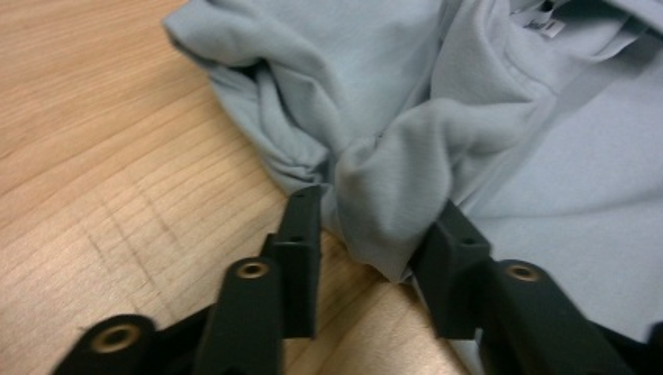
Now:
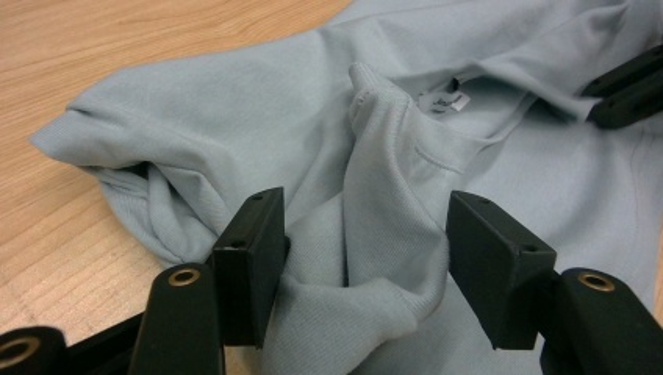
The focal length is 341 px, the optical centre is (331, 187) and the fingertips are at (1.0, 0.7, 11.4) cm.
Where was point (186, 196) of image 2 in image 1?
[293, 103]
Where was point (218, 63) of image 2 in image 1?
out of view
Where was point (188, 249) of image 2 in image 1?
[300, 153]
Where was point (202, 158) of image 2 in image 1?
[321, 62]
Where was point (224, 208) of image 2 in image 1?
[338, 116]
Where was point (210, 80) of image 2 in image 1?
out of view
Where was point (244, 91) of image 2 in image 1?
[350, 6]
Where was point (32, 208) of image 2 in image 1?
[139, 104]
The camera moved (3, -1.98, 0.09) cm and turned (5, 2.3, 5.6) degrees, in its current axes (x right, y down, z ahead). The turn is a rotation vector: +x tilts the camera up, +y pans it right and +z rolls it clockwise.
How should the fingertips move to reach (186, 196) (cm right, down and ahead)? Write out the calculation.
Match in image 1: (293, 103)
Lens distortion: small
Corrected for the turn = (293, 103) rotated by (-5, -2.3, -5.6) degrees = (273, 138)
Parallax in x = 273 - 186 = 87 px
Pixels from centre = 273 - 331 = -58 px
Depth = (focal length * move right - pixels from centre * move ahead) / parallax = (341 * 3 - (-58) * 0.09) / 87 = (1023 - (-5.22)) / 87 = 1028.22 / 87 = 11.8 cm
Right of the camera = (x - centre x) * depth / focal length = (186 - 331) * 11.8 / 341 = -5.0 cm
Down from the camera = (y - centre y) * depth / focal length = (196 - 187) * 11.8 / 341 = 0.3 cm
Offset = (right, down, depth) - fingertips = (-5.0, 0.3, 11.8) - (1.0, 0.7, 11.4) = (-6.0, -0.4, 0.4) cm
Between the fingers? no
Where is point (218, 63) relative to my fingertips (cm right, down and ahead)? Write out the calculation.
Match in image 1: out of view, so can't triangulate
Depth by eye: about 14.0 cm
Right of the camera = (x - centre x) * depth / focal length = (218 - 331) * 14.0 / 341 = -4.6 cm
Down from the camera = (y - centre y) * depth / focal length = (63 - 187) * 14.0 / 341 = -5.1 cm
Offset = (right, down, depth) - fingertips = (-4.6, -5.1, 14.0) - (1.0, 0.7, 11.4) = (-5.6, -5.8, 2.6) cm
Between the fingers? no
